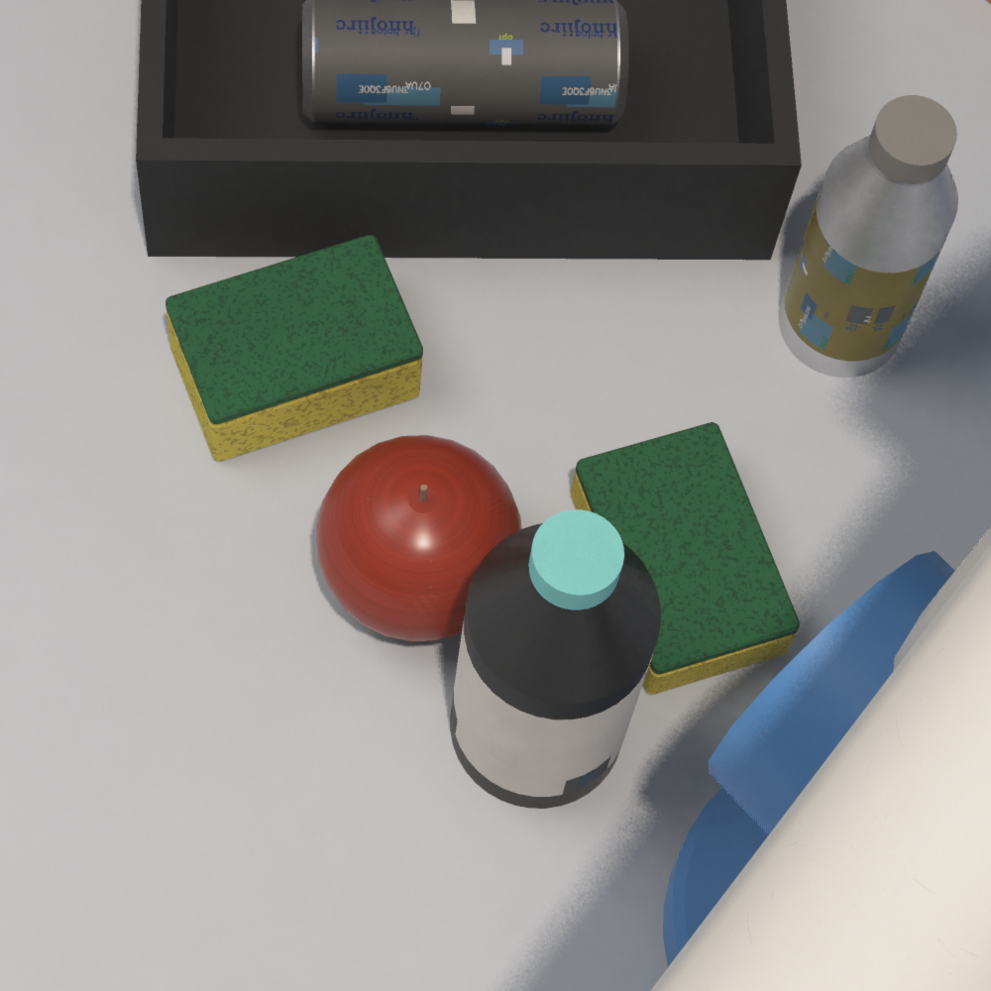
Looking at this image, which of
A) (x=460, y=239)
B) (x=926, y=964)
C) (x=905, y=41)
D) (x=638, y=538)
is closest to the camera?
(x=926, y=964)

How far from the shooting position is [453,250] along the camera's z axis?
41.30 inches

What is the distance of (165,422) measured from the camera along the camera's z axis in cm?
101.5

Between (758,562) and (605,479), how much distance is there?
6.8 cm

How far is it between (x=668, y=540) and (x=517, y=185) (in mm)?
154

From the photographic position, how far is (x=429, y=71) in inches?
40.73

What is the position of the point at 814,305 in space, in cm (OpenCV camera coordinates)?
(12.7, -7.5, 100.6)

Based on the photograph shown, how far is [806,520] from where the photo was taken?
1016 mm

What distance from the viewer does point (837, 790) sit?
0.54 meters

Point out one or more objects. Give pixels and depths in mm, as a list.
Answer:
- sponge [693,552]: 975 mm

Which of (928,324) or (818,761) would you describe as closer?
(818,761)

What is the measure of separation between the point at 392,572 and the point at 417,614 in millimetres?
20

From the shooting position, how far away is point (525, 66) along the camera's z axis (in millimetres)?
1036

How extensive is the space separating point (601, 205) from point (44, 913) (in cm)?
35.3

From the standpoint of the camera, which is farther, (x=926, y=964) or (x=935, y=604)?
(x=935, y=604)

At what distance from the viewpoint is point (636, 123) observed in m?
1.08

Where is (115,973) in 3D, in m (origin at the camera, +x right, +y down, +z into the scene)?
(-0.139, 0.174, 0.923)

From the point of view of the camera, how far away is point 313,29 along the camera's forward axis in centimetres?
103.1
